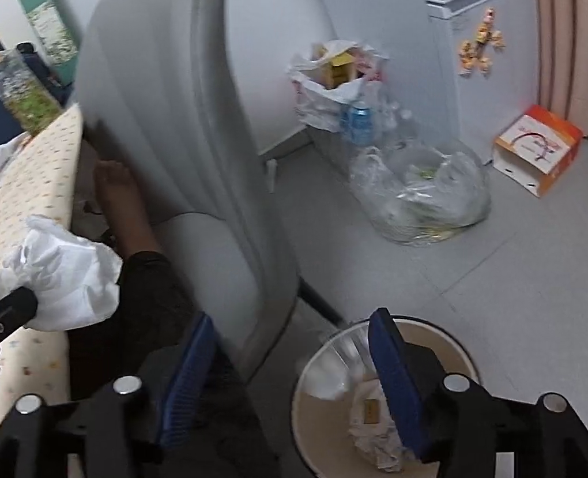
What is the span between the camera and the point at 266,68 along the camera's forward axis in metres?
1.100

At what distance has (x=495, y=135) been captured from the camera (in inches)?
36.90

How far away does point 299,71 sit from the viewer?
40.09 inches

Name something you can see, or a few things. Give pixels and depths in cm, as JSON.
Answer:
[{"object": "round cream trash bin", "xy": [317, 434], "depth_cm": 46.3}, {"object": "orange box", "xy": [536, 152], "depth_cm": 84.6}, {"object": "fridge", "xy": [478, 19], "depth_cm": 63.5}]

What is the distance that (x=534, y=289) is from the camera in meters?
0.752

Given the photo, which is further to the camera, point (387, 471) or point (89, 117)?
point (89, 117)

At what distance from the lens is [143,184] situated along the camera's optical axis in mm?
655

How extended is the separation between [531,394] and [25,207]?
1001 millimetres

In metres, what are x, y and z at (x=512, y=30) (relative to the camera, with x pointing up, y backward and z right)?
(0.556, -0.703, 0.598)

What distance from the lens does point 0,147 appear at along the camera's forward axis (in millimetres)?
549

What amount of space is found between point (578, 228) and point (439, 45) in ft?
2.114

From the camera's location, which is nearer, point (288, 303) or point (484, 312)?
point (288, 303)

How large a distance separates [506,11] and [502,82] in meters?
0.214

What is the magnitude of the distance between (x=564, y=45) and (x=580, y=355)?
0.862 meters

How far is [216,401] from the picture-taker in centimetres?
35.8

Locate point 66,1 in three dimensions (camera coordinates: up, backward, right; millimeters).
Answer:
(663, -674, -642)

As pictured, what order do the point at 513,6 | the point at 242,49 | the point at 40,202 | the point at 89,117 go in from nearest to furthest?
the point at 40,202
the point at 89,117
the point at 513,6
the point at 242,49

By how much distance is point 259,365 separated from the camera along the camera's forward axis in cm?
51.3
